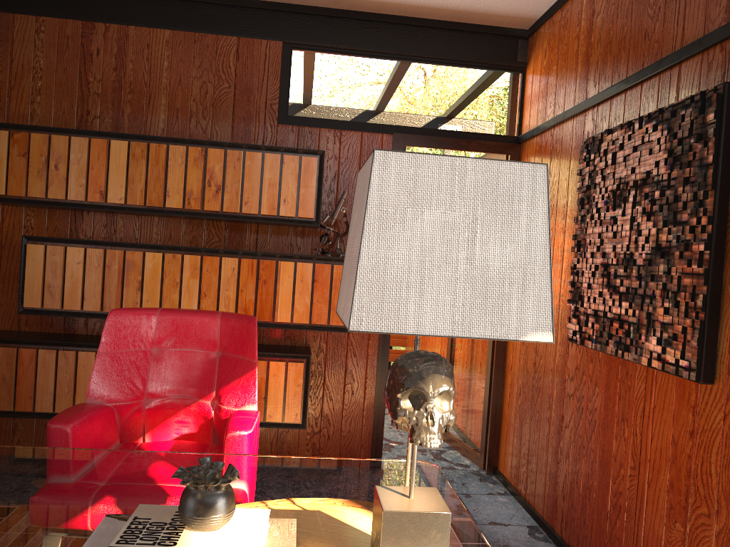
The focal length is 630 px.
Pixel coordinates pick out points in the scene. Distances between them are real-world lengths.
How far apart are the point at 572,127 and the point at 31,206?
2.71 metres

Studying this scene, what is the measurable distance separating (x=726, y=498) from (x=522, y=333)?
48.6 inches

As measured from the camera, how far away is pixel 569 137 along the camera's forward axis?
298cm

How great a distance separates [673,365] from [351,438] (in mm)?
2064

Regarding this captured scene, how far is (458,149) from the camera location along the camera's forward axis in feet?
11.8

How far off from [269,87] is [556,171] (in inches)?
63.3

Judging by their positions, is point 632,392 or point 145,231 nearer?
point 632,392

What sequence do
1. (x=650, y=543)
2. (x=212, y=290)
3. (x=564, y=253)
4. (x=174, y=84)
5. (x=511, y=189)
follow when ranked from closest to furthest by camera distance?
(x=511, y=189) < (x=650, y=543) < (x=564, y=253) < (x=212, y=290) < (x=174, y=84)

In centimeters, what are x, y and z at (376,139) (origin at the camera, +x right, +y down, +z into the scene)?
(7, -76, 357)

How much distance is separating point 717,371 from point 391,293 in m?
1.35

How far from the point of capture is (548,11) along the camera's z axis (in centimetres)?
331

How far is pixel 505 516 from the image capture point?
308 cm

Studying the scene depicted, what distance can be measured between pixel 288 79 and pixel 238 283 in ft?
3.89

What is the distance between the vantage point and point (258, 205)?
10.5 feet

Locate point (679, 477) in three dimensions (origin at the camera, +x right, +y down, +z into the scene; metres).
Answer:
(0.98, 0.64, 1.98)

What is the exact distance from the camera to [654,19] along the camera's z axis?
230 cm

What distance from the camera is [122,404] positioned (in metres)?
2.28

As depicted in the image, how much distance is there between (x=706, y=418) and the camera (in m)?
1.87

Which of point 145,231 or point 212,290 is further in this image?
point 145,231

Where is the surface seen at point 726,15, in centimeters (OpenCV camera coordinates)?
(109, -78, 190)

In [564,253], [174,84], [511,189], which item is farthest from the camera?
[174,84]

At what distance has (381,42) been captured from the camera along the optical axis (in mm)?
3552

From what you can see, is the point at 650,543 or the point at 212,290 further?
the point at 212,290
